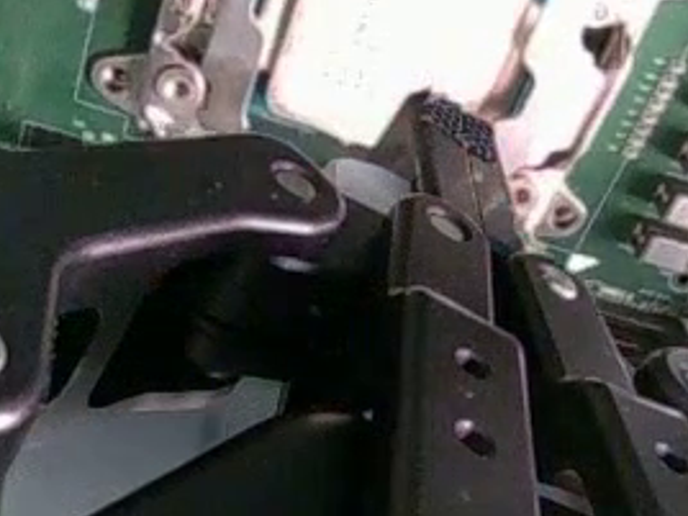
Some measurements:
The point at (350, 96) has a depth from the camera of 19 cm.
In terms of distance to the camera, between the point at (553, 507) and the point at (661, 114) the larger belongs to the point at (661, 114).
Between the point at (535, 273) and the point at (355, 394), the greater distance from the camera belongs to the point at (535, 273).
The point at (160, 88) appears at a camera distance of 19 cm.
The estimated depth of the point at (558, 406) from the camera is 10 cm.
